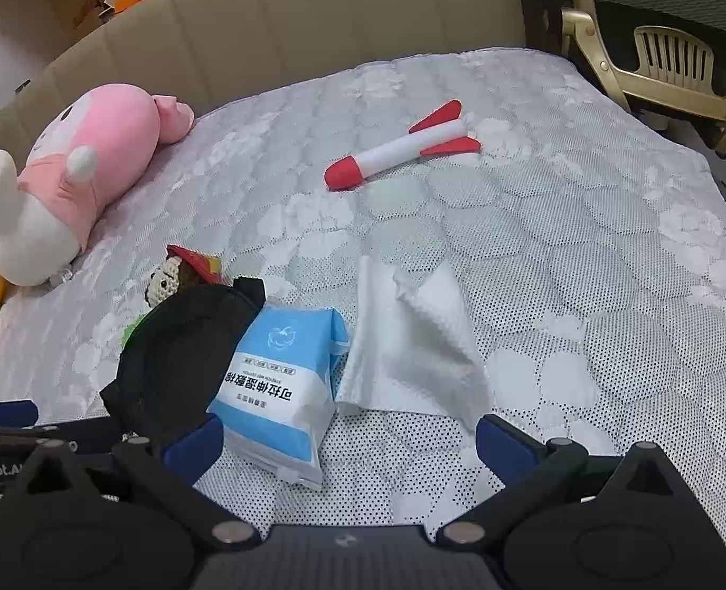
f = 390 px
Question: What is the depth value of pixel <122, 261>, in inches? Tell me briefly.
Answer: From the lens, pixel <122, 261> is about 17.2 in away.

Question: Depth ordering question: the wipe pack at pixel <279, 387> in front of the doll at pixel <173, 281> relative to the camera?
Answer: yep

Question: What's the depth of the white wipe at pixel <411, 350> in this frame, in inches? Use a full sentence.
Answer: The range from the camera to the white wipe at pixel <411, 350> is 8.9 in.

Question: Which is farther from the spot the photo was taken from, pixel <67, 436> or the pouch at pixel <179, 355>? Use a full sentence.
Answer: Of pixel <67, 436> and the pouch at pixel <179, 355>, the more distant from the viewpoint is the pouch at pixel <179, 355>.

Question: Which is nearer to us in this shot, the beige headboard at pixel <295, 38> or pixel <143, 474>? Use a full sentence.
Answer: Looking at the beige headboard at pixel <295, 38> and pixel <143, 474>, what sits nearer the lens is pixel <143, 474>.

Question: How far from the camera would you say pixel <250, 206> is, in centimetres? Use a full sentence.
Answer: The estimated depth of pixel <250, 206> from the camera is 43.4 cm.

